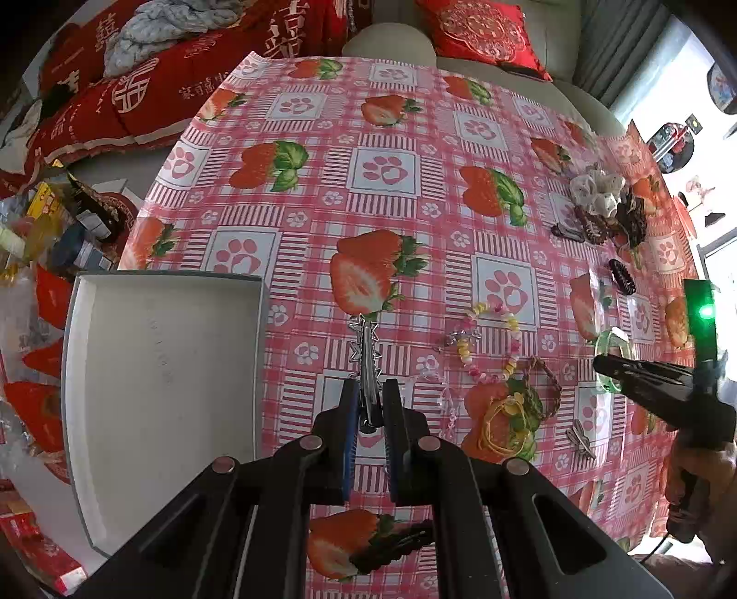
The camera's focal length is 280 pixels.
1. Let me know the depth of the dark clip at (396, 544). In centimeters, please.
18.5
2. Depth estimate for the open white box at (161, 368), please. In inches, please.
7.7
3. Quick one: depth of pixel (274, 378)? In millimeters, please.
217
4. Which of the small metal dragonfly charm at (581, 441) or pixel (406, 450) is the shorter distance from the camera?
pixel (406, 450)
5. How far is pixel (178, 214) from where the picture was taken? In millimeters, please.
248
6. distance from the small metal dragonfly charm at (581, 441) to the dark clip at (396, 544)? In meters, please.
0.213
